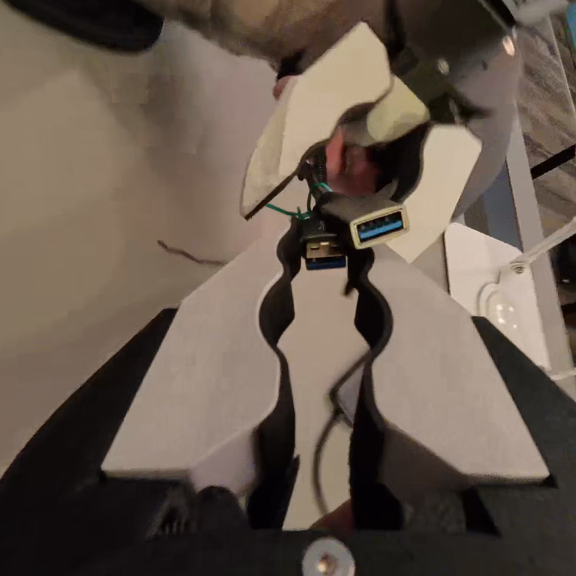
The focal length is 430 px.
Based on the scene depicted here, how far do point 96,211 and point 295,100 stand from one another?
0.21 m

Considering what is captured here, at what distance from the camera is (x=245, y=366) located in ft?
0.27

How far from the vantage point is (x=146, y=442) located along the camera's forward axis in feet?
0.23

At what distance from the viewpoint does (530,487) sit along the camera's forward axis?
61mm

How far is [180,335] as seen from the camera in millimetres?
90

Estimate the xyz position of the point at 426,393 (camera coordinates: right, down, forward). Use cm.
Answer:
(2.5, 1.8, 7.5)

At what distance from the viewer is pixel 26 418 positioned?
10.48 inches

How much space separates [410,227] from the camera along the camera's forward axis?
17.1 cm

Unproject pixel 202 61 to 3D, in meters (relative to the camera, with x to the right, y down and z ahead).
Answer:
(-0.079, -0.216, 0.408)

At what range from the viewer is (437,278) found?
0.47 meters

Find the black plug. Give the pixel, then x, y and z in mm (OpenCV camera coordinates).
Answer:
(323, 253), at (11, -10, 124)

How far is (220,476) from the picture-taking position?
0.07 metres
